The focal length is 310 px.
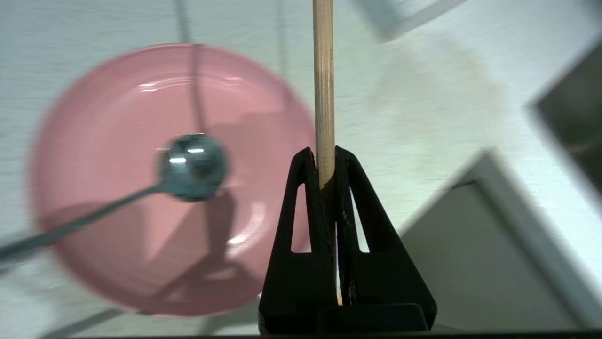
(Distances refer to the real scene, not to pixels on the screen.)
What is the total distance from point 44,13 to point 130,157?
0.494ft

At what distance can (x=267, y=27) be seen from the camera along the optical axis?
29.4 centimetres

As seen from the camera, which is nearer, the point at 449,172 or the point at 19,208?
the point at 19,208

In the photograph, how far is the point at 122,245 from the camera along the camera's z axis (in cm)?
20.2

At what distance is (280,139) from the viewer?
0.850 ft

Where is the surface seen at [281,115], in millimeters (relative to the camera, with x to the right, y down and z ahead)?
(-15, -49, 261)

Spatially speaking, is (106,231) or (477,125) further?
(477,125)

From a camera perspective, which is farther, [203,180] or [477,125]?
[477,125]

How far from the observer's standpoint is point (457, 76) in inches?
13.45

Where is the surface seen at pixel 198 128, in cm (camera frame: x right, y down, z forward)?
(-8.0, -3.5, 24.4)

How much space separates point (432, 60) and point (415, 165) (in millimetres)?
130

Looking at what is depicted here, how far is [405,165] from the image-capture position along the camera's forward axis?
0.968 ft

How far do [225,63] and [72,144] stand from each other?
126mm

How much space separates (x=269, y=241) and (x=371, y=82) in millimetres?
189

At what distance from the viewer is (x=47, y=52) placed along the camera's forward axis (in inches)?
9.48

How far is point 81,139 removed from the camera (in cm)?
21.0

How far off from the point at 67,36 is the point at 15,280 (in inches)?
7.47

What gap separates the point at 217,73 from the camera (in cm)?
25.2

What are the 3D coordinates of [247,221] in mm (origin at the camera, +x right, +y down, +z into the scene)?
(-40, 37, 234)

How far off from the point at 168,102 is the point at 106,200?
3.39 inches

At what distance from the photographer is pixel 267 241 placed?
0.764ft
